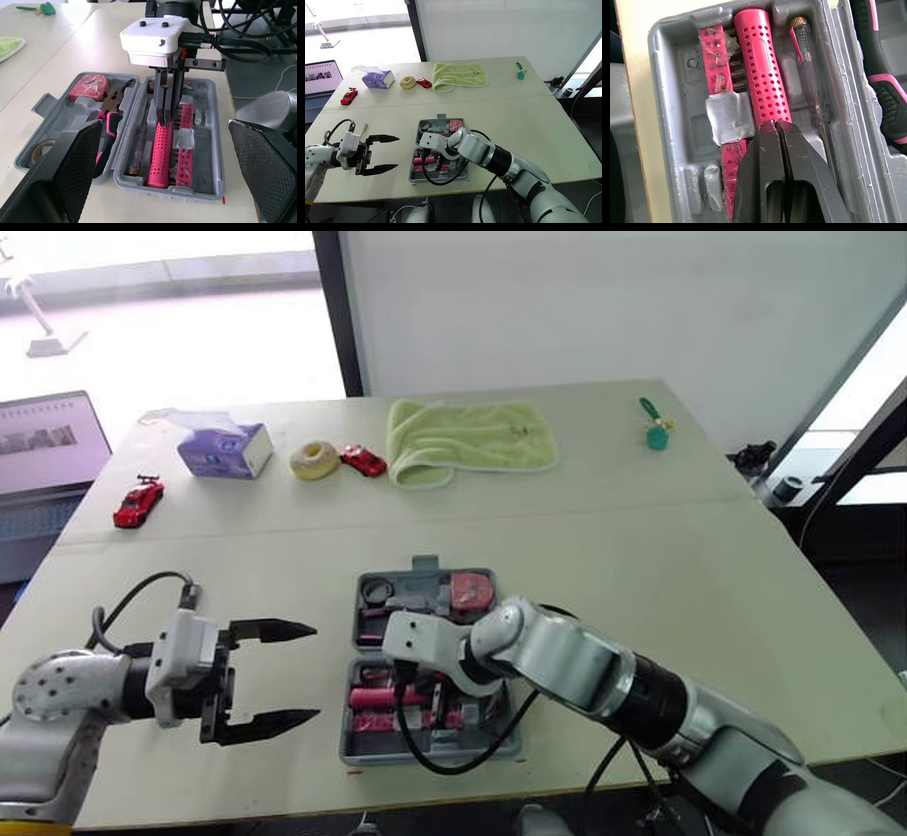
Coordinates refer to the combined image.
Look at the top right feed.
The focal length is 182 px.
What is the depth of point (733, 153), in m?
0.113
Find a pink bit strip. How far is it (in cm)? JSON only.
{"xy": [719, 69], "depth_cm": 11.8}
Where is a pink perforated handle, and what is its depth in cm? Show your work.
Pixel: (760, 69)
Edges: (746, 70), (777, 64)
Span in the image = √((777 − 746)² + (70 − 64)²) = 32 px
True span ≈ 2.1 cm
Distance = focal length × true span / span in the image = 182 × 2.1 / 32 = 11.9 cm
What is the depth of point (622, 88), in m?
0.245
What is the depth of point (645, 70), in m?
0.140
